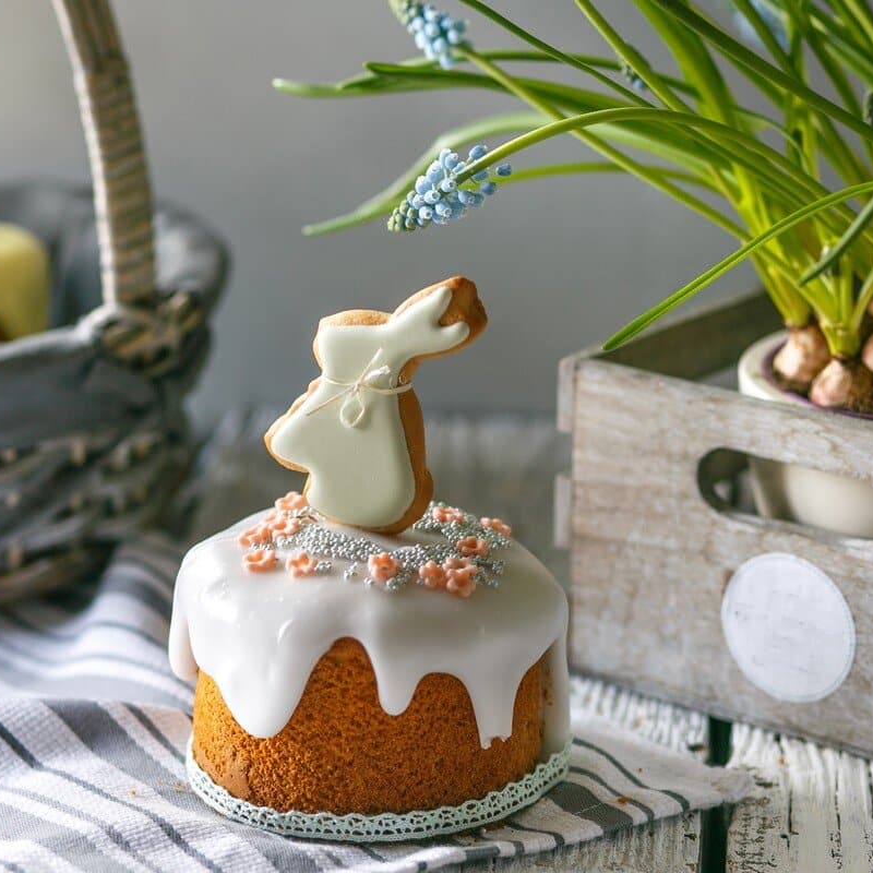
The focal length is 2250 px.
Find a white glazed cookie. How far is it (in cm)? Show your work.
Pixel: (372, 407)
Endpoints: (325, 514), (447, 279)
Apparent size = √((447 − 325)² + (514 − 279)²) = 265 px
Physical size ≈ 7.4 cm
Distance = focal length × physical size ÷ apparent size = 2250 × 7.4 ÷ 265 = 62.8 cm
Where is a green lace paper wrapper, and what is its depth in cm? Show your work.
Pixel: (385, 820)
Endpoints: (204, 801), (565, 775)
Apparent size = √((565 − 204)² + (801 − 775)²) = 362 px
Physical size ≈ 10.0 cm
Distance = focal length × physical size ÷ apparent size = 2250 × 10.0 ÷ 362 = 62.2 cm
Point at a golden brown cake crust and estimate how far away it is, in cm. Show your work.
Pixel: (366, 743)
Endpoints: (192, 749), (538, 739)
Apparent size = √((538 − 192)² + (749 − 739)²) = 346 px
Physical size ≈ 9.5 cm
Distance = focal length × physical size ÷ apparent size = 2250 × 9.5 ÷ 346 = 61.8 cm
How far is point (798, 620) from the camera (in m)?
0.685
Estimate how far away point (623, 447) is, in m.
0.712
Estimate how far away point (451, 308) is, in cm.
60.5
